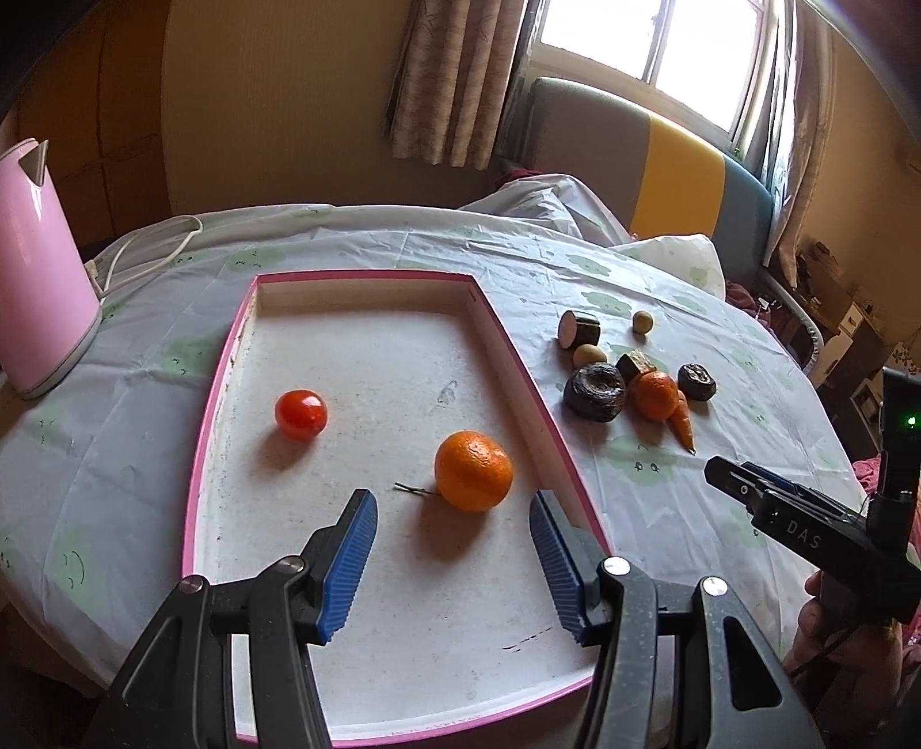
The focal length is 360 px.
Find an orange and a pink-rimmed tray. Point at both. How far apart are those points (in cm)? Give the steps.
Orange: pixel (475, 474), depth ≈ 15.9 cm
Pink-rimmed tray: pixel (452, 638), depth ≈ 13.4 cm
Gap in the image plane ≈ 7.4 cm
Depth gap = 15.9 − 13.4 = 2.5 cm
Straight-line distance = √(gap in the image plane² + depth gap²) = √(7.4² + 2.5²) = 7.8 cm
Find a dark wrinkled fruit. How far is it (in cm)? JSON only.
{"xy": [695, 381], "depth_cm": 28.0}
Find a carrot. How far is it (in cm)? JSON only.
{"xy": [679, 419], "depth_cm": 25.1}
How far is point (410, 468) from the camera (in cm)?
19.2
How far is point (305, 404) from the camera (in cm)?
17.7
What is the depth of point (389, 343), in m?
0.257
